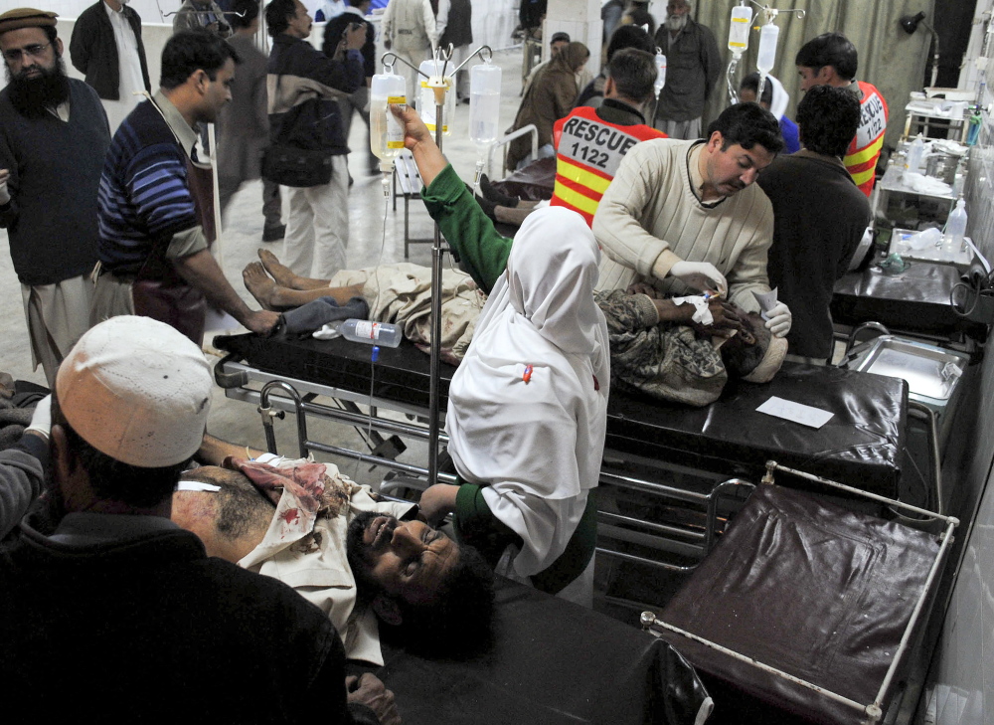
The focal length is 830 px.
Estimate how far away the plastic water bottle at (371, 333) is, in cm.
340.0
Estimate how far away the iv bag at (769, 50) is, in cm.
600.6
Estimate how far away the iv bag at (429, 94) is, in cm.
310.4
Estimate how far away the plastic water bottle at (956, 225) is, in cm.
493.8
